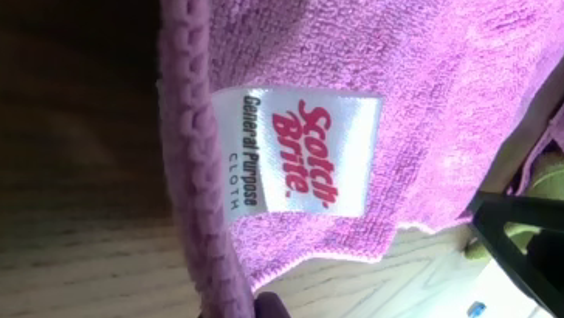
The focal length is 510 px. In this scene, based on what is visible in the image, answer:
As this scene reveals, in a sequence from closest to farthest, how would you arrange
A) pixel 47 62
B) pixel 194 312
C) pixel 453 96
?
pixel 47 62 < pixel 194 312 < pixel 453 96

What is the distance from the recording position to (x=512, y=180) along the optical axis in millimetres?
485

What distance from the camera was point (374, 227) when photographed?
16.7cm

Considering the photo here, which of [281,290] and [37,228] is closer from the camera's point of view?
[37,228]

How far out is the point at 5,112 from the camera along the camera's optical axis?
2.35 inches

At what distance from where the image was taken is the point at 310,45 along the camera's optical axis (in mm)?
95

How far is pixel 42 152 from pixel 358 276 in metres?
0.204

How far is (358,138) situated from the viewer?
0.079m

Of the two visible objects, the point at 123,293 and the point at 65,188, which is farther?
the point at 123,293

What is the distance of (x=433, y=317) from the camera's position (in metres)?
0.673

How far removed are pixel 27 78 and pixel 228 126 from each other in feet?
0.099

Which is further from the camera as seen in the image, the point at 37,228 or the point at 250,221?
the point at 250,221

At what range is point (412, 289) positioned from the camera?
0.419 meters

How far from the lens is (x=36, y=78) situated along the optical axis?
0.060 m

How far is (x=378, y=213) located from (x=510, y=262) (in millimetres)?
160

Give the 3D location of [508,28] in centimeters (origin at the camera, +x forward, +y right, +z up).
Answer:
(16.4, 7.1, 4.1)

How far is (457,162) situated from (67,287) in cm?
17.5

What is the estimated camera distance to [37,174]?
0.069 m

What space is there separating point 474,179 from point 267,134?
0.190 meters

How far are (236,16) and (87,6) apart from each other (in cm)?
2.4

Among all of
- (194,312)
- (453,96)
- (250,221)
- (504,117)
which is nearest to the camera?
(250,221)

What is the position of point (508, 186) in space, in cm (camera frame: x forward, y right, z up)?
(48.7, 21.0, -2.5)

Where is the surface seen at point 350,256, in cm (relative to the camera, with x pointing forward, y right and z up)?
(16.9, 2.2, -3.2)
